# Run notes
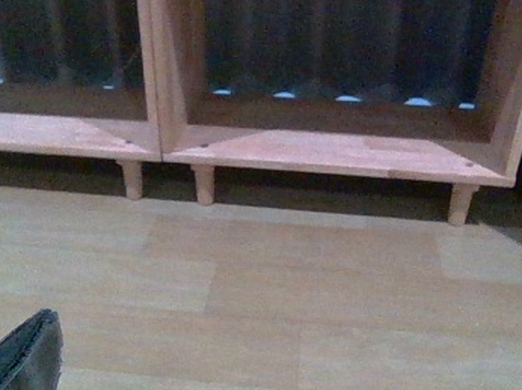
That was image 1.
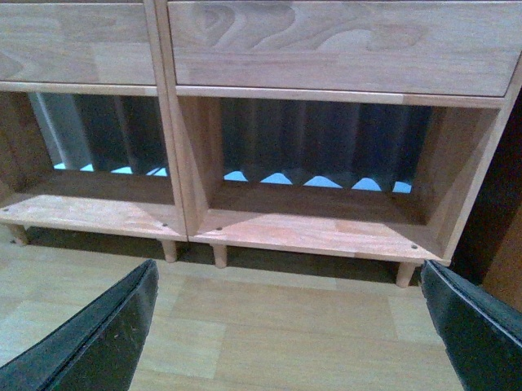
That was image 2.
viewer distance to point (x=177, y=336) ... 686 millimetres
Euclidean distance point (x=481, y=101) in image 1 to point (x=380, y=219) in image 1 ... 328 millimetres
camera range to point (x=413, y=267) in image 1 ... 953 millimetres
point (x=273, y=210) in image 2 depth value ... 875 millimetres
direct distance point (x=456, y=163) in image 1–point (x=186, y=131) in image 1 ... 513 millimetres
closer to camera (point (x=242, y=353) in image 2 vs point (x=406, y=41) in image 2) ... Point (x=406, y=41) in image 2
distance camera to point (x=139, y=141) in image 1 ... 1142 millimetres
